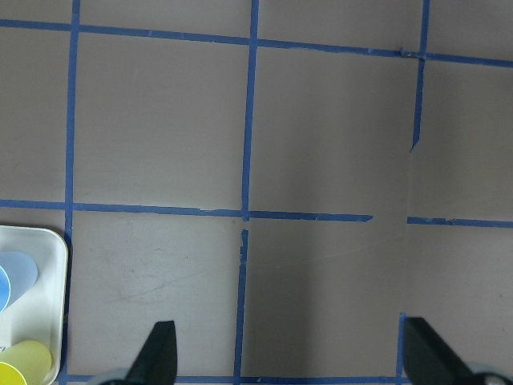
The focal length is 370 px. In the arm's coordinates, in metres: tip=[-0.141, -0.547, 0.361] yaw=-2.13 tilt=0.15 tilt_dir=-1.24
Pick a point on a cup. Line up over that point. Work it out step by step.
Cup: pixel (18, 268)
Going straight down, the gripper lands at: (245, 235)
Error right in the image ≈ -0.283 m
Error up in the image ≈ -0.026 m
Image right, in the arm's axes = (cos(yaw), sin(yaw)) = (cos(-2.13), sin(-2.13)) = (-0.531, -0.848)
Image up, in the arm's axes = (-sin(yaw), cos(yaw)) = (0.848, -0.531)
Move = error right × image right + error up × image up = -0.283 × (-0.531, -0.848) + (-0.026) × (0.848, -0.531) = (0.128, 0.254) m
New position = tip + move = (-0.141, -0.547) + (0.128, 0.254) = (-0.013, -0.293) m
Distance to move = √(0.128² + 0.254²) = 0.284 m
Lined up before the move (within 0.02 m)? 0.284 ≥ 0.02, so no
